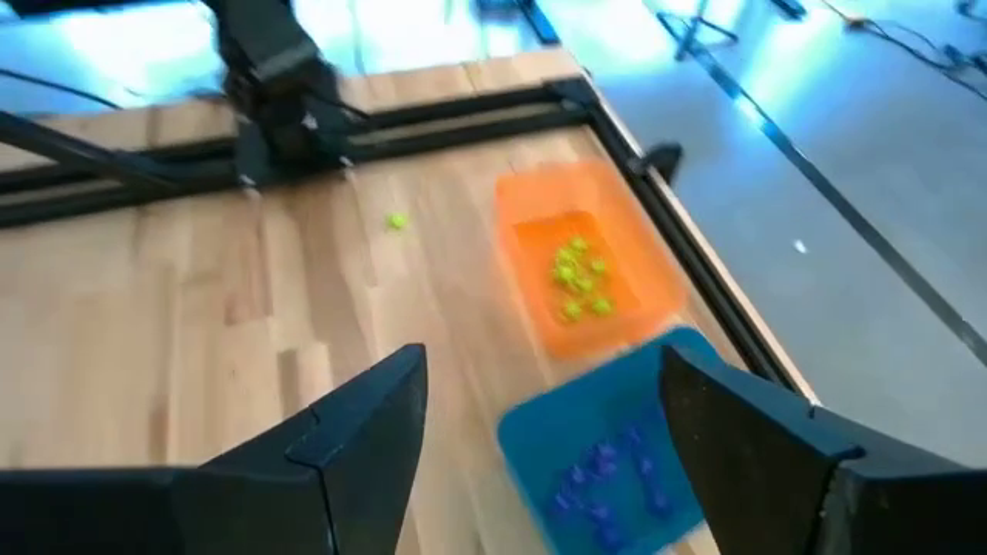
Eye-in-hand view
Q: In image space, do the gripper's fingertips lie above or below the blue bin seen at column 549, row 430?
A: above
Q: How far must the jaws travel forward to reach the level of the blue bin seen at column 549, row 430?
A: 246 mm
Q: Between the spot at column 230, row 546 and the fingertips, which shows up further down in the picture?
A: the spot at column 230, row 546
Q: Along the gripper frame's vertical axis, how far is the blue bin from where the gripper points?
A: 208 mm down
